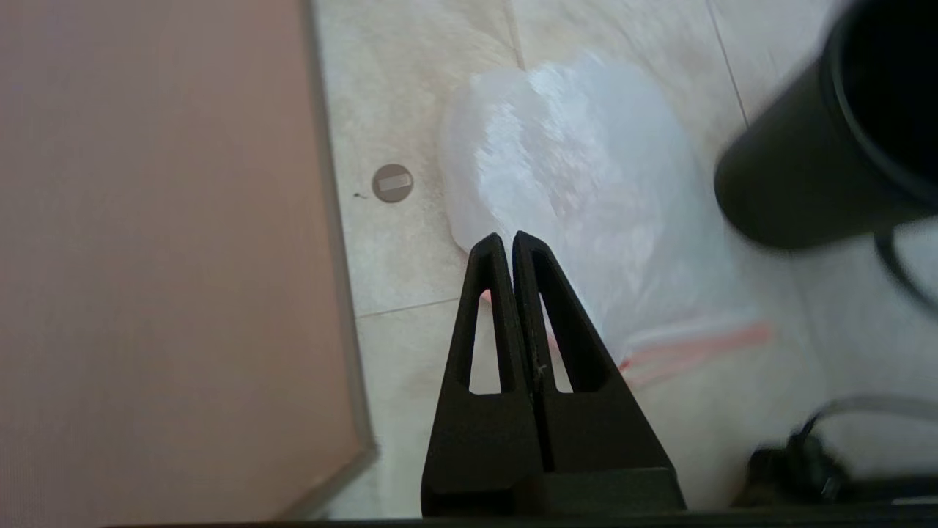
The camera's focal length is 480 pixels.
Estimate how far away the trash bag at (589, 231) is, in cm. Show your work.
True size ≈ 38.2 cm
Opposite edges: (528, 71), (640, 363)
Size in the image = √((640 − 528)² + (363 − 71)²) = 313 px
Distance from the camera = focal length × true size / size in the image = 480 × 38.2 / 313 = 58.6 cm
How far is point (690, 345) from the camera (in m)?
0.640
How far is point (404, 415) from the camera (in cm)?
63.2
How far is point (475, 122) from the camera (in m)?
0.540
